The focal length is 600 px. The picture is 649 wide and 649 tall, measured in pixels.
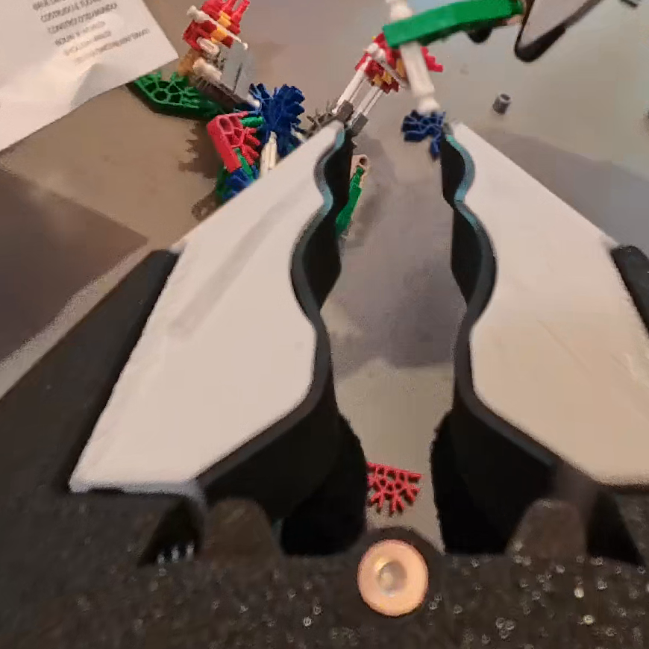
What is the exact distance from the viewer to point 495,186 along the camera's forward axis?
10.3cm

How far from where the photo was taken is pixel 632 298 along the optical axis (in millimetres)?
81

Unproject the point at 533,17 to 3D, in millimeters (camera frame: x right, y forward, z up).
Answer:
(60, 152, 89)

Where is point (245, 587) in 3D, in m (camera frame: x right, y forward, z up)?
(-0.006, 0.058, -0.021)

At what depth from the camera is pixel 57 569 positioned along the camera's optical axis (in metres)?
0.07

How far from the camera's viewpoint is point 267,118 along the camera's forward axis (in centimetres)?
26.8

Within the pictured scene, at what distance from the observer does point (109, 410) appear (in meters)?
0.08

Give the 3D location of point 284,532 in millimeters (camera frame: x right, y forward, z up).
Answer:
(-10, 222, -64)

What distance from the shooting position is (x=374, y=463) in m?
0.24

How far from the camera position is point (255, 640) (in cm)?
5.5

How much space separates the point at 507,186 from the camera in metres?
0.10

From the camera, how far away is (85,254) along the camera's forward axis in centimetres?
25.5
